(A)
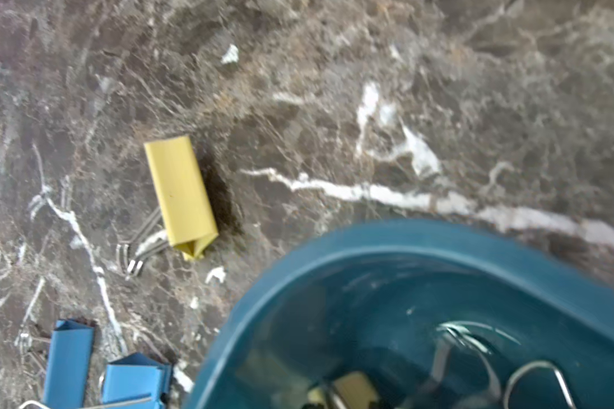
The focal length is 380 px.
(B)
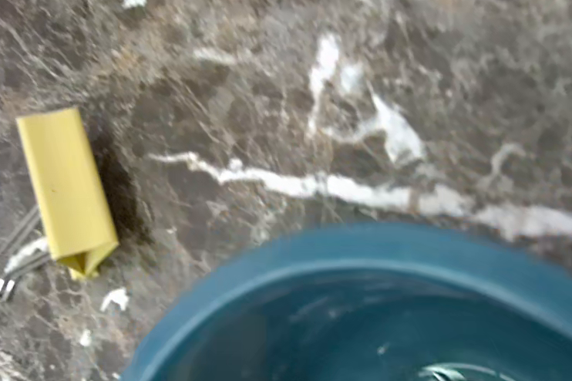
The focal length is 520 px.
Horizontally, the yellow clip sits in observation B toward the left.
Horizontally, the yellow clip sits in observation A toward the left.
